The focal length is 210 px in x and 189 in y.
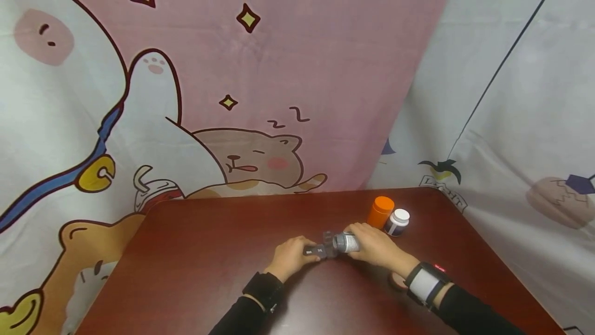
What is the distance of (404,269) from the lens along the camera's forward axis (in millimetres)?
419

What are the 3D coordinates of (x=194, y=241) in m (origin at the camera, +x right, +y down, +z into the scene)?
(-0.297, 0.230, 0.613)

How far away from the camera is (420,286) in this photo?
38.9 cm

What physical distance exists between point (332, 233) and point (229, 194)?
1.249 feet

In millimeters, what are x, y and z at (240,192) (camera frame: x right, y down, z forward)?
(-200, 93, 744)

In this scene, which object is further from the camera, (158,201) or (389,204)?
(158,201)

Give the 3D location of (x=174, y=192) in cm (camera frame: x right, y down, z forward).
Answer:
(-42.0, 9.1, 73.0)

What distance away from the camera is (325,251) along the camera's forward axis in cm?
56.5

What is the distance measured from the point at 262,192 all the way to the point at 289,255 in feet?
1.044

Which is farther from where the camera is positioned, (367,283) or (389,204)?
(389,204)

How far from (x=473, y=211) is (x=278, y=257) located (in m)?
0.601

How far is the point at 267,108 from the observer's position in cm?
51.6

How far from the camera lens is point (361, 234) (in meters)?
0.499

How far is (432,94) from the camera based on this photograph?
1.781 feet

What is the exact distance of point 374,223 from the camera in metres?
0.618

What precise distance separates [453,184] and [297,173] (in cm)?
51.1

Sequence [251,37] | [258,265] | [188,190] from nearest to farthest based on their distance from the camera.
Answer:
1. [251,37]
2. [258,265]
3. [188,190]

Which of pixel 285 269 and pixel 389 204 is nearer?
pixel 285 269

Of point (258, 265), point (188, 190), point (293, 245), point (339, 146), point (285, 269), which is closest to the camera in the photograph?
point (285, 269)

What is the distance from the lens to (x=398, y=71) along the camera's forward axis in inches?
18.45

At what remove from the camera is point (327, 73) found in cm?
45.9

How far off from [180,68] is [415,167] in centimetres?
73.1

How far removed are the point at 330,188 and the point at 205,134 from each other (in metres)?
0.453
